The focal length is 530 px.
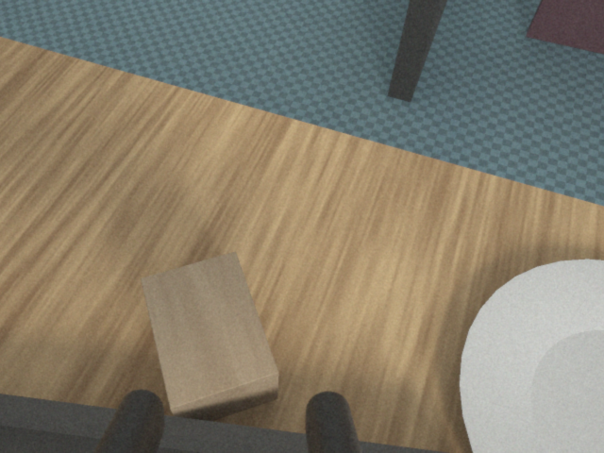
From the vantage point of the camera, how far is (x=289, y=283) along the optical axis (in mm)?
283

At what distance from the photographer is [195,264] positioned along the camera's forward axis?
0.24 m

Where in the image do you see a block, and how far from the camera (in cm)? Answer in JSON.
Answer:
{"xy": [209, 340], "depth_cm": 22.4}

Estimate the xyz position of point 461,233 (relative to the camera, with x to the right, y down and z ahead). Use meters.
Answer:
(0.090, 0.004, 0.307)

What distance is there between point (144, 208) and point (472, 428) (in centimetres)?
20.6

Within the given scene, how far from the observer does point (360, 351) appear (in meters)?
0.26

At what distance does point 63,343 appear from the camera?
0.846ft

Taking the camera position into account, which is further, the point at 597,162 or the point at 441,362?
the point at 597,162

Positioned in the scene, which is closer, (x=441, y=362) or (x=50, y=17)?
(x=441, y=362)

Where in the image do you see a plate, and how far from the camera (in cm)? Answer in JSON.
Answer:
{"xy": [571, 362], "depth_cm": 26.2}

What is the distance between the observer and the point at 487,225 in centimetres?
31.1

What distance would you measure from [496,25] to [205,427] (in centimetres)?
188.2

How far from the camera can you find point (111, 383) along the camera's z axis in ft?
0.81

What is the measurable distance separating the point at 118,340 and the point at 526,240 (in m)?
0.23

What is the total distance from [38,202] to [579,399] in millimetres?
303

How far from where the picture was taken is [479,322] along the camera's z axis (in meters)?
0.26

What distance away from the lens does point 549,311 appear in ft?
0.89

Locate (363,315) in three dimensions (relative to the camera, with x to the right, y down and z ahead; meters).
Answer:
(0.032, 0.046, 0.275)
